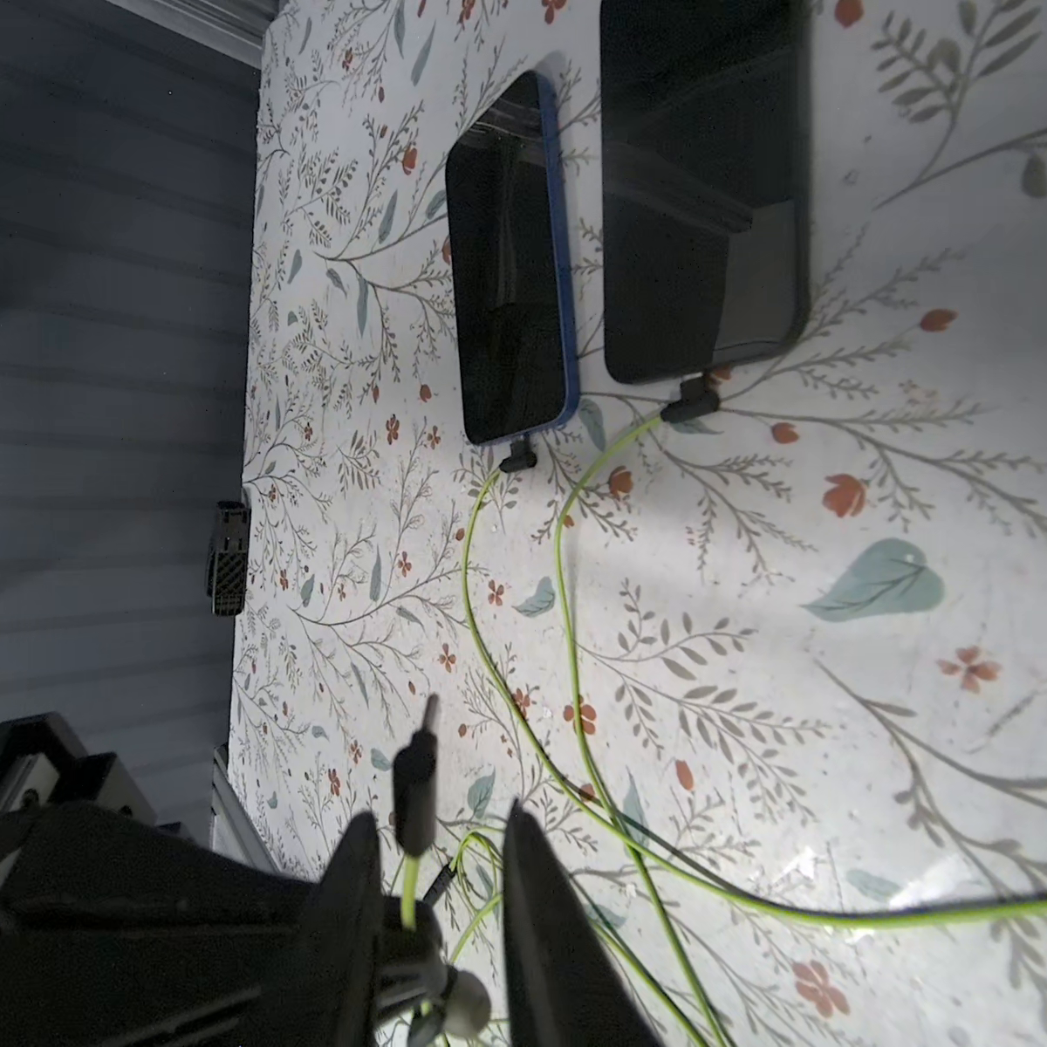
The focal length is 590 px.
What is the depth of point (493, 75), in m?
0.290
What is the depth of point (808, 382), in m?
0.176
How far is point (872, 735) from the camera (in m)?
0.162
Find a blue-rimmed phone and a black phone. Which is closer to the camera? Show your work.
Blue-rimmed phone: pixel (508, 270), depth ≈ 27.0 cm
Black phone: pixel (701, 200), depth ≈ 19.7 cm
Comparison: 19.7 < 27.0
Closer to the camera: black phone
